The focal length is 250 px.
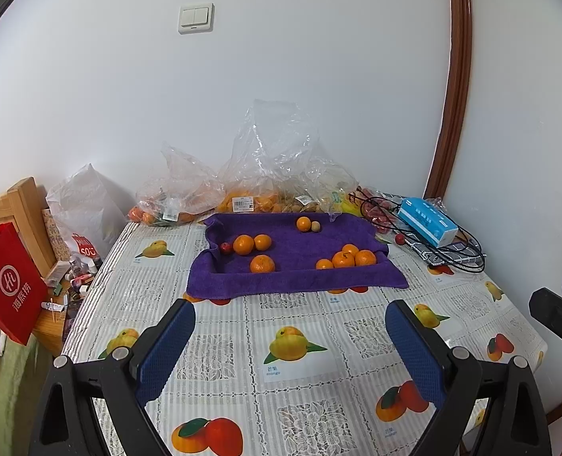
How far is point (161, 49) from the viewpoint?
453 mm

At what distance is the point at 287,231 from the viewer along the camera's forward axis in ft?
1.850

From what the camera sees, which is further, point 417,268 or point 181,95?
point 181,95

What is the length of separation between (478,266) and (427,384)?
2.071 ft

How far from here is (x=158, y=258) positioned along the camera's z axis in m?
0.450

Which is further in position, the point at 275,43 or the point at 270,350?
the point at 275,43

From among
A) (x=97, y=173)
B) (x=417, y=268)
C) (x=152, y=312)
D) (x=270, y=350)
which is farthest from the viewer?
(x=97, y=173)

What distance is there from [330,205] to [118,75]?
69.6cm

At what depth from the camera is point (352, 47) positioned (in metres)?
0.519

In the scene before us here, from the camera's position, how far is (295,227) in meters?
0.577

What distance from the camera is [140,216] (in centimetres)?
54.2

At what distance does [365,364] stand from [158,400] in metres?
0.275

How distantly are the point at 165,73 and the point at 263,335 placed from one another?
65.0 cm

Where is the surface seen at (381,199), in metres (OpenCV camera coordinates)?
(0.292, -0.083, 0.668)

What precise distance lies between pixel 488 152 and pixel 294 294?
697mm

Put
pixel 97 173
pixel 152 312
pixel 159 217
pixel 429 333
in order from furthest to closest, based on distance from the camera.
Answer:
pixel 97 173 > pixel 159 217 > pixel 152 312 > pixel 429 333

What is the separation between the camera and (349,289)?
0.418 metres

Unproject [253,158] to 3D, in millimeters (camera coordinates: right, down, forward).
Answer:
(-54, -136, 462)

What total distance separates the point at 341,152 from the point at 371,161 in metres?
0.107

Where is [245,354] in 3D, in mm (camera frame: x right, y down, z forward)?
(-49, 168, 294)

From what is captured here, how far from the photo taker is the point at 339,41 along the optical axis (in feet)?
1.666

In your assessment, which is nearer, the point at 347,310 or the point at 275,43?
the point at 347,310

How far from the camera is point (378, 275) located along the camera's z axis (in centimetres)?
41.9
